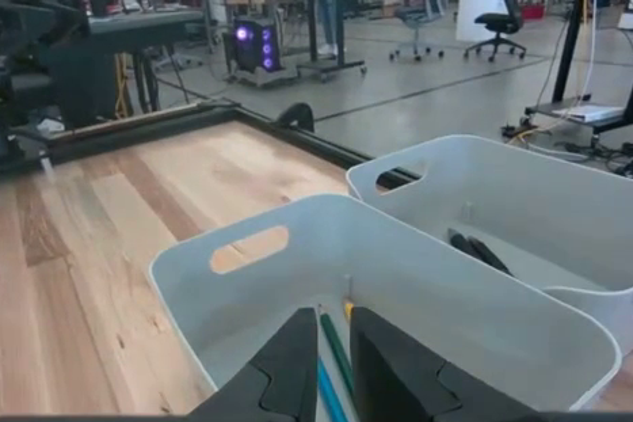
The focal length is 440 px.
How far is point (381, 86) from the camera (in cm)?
444.1
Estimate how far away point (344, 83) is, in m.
4.626
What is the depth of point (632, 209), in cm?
28.2
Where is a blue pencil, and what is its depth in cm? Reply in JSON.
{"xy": [330, 392], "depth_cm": 25.5}
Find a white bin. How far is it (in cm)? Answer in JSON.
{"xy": [525, 341], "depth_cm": 21.5}
